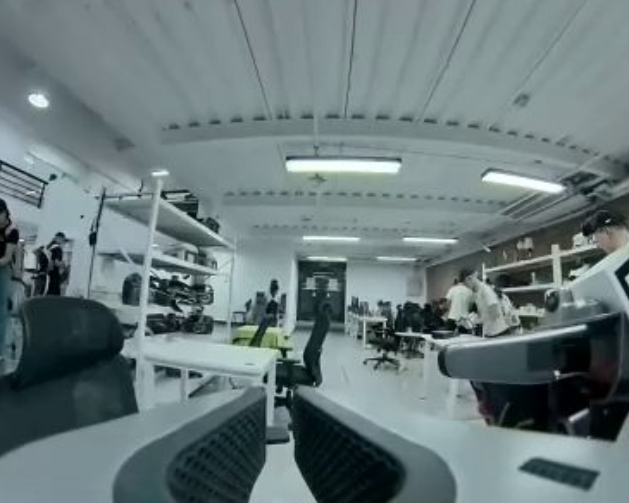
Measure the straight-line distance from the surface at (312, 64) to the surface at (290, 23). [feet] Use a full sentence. The real-world distance between the surface at (312, 64) and the surface at (290, 23) is approximately 1.3 ft.
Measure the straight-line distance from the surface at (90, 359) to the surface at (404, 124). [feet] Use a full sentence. The real-world distance between the surface at (90, 359) and the surface at (404, 124) is approximately 9.4 ft.
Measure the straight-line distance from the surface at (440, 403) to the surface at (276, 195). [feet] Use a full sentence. The real-world distance between the surface at (440, 403) and the surface at (276, 195) is approximately 12.7 ft.
